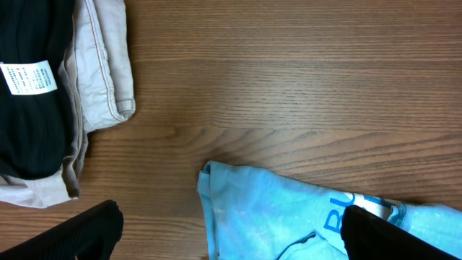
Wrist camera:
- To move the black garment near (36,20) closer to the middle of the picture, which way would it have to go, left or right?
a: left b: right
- b
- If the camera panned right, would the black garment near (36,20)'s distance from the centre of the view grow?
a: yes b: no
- a
